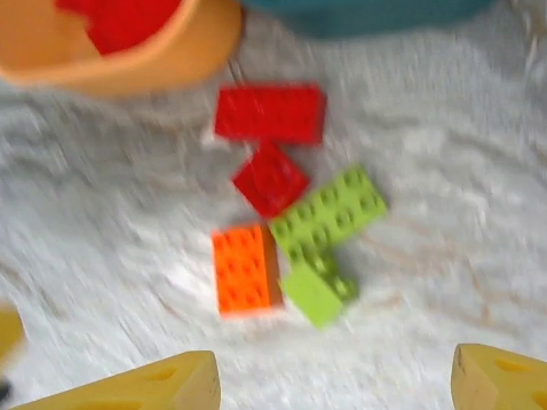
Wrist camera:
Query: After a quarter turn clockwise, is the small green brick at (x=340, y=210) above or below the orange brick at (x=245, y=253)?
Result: below
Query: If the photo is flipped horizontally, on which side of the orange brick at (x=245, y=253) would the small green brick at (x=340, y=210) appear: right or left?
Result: left
